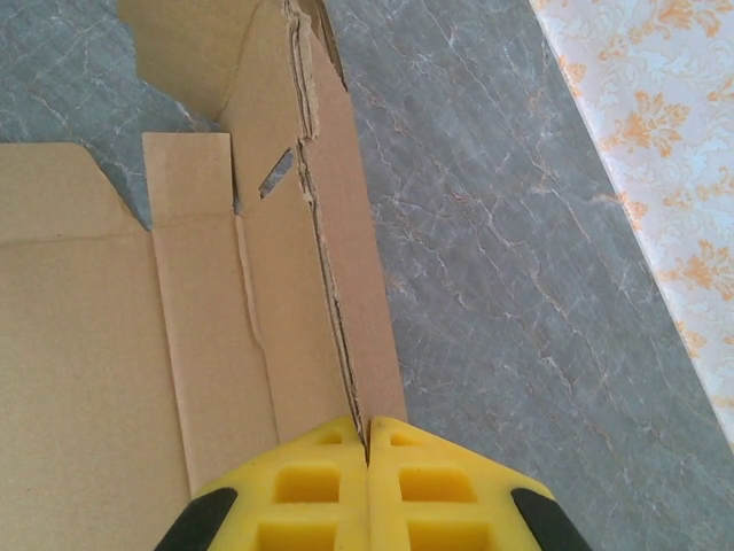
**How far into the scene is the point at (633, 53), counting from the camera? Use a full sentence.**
The picture puts the point at (633, 53) at a depth of 37 cm.

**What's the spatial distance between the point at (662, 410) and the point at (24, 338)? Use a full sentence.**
Measured point to point, the point at (662, 410) and the point at (24, 338) are 48 cm apart.

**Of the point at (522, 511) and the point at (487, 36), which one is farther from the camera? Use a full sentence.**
Out of the point at (487, 36) and the point at (522, 511), the one further from the camera is the point at (487, 36).

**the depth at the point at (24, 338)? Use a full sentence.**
The point at (24, 338) is at a depth of 22 cm.

